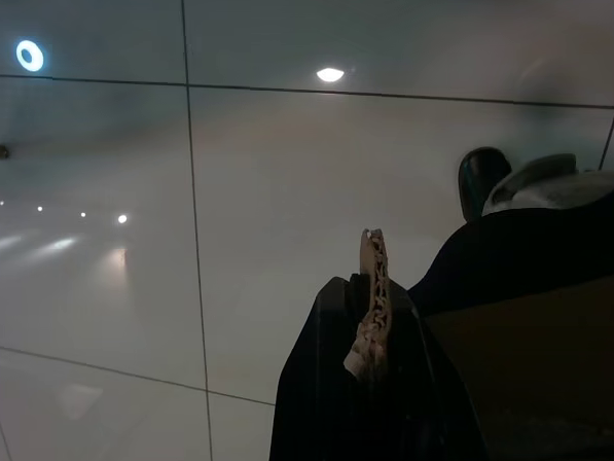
Which is the more faraway one, the scrap seen at 371,305 or the point at 188,327? The point at 188,327.
distance from camera to the point at 613,107 in cm? Roughly is fine. Don't use digits. Fifty-two centimetres.
What depth does the camera see the point at 2,413 at in cm? Roughly is fine. Don't use digits. One hundred one centimetres.
Find the depth of the point at 220,354. In cm, please. Roughly is fine. Don't use digits. Eighty-three centimetres.
What distance separates the scrap seen at 371,305 from the point at 2,413 in cm? Roughly is fine. Don't use digits. One hundred twenty-five centimetres.
What depth does the camera see the point at 29,134 at in cm? Roughly is fine. Don't use digits. Eighty-two centimetres.
